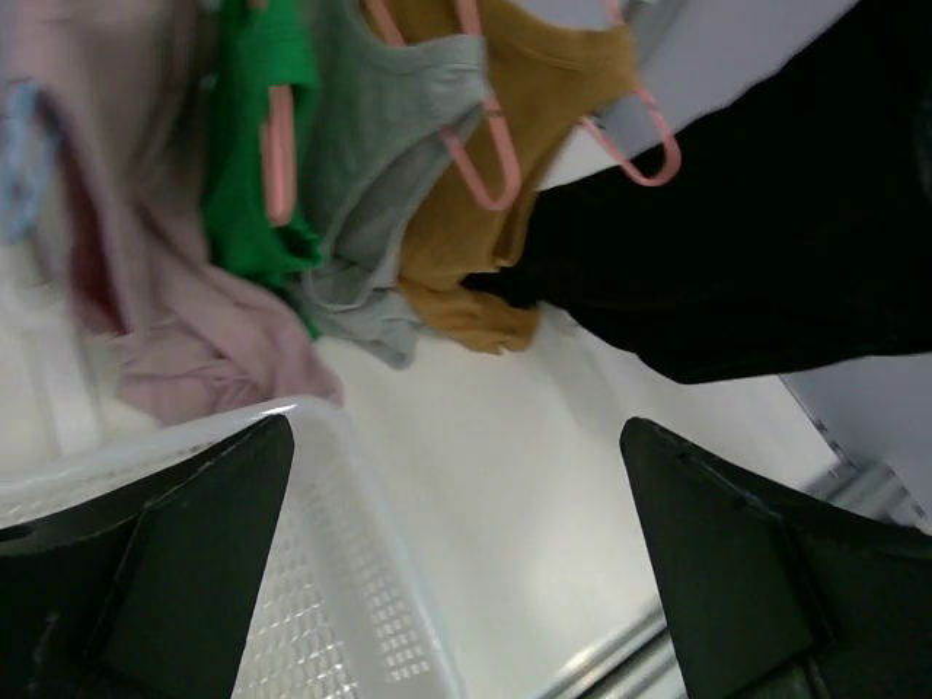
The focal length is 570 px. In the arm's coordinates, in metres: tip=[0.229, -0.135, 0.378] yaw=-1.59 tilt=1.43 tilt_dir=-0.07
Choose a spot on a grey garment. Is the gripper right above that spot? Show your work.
Grey garment: pixel (376, 159)
Where the gripper would land: (297, 611)
Error right in the image ≈ -0.015 m (as if seen from straight overhead; perspective puts the point's pixel right of the landing spot)
Error up in the image ≈ 0.261 m
Image right, in the arm's axes = (cos(yaw), sin(yaw)) = (cos(-1.59), sin(-1.59)) = (-0.019, -1.000)
Image up, in the arm's axes = (-sin(yaw), cos(yaw)) = (1.000, -0.019)
Move = error right × image right + error up × image up = -0.015 × (-0.019, -1.000) + 0.261 × (1.000, -0.019) = (0.261, 0.010) m
New position = tip + move = (0.229, -0.135) + (0.261, 0.010) = (0.490, -0.125) m
Distance to move = √(0.261² + 0.010²) = 0.261 m
Lined up (within 0.02 m)? 0.261 ≥ 0.02, so no
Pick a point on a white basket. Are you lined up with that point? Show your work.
White basket: pixel (344, 629)
Where the gripper would land: (297, 611)
Error right in the image ≈ 0.037 m
Error up in the image ≈ -0.011 m
Image right, in the arm's axes = (cos(yaw), sin(yaw)) = (cos(-1.59), sin(-1.59)) = (-0.019, -1.000)
Image up, in the arm's axes = (-sin(yaw), cos(yaw)) = (1.000, -0.019)
Move = error right × image right + error up × image up = 0.037 × (-0.019, -1.000) + (-0.011) × (1.000, -0.019) = (-0.012, -0.037) m
New position = tip + move = (0.229, -0.135) + (-0.012, -0.037) = (0.217, -0.172) m
Distance to move = √((-0.012)² + (-0.037)²) = 0.039 m
Lined up (within 0.02 m)? 0.039 ≥ 0.02, so no
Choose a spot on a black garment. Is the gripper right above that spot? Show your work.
Black garment: pixel (778, 258)
Where the gripper would land: (297, 611)
Error right in the image ≈ 0.267 m
Error up in the image ≈ 0.210 m
Image right, in the arm's axes = (cos(yaw), sin(yaw)) = (cos(-1.59), sin(-1.59)) = (-0.019, -1.000)
Image up, in the arm's axes = (-sin(yaw), cos(yaw)) = (1.000, -0.019)
Move = error right × image right + error up × image up = 0.267 × (-0.019, -1.000) + 0.210 × (1.000, -0.019) = (0.205, -0.271) m
New position = tip + move = (0.229, -0.135) + (0.205, -0.271) = (0.434, -0.406) m
Distance to move = √(0.205² + (-0.271)²) = 0.340 m
Lined up (within 0.02 m)? 0.340 ≥ 0.02, so no
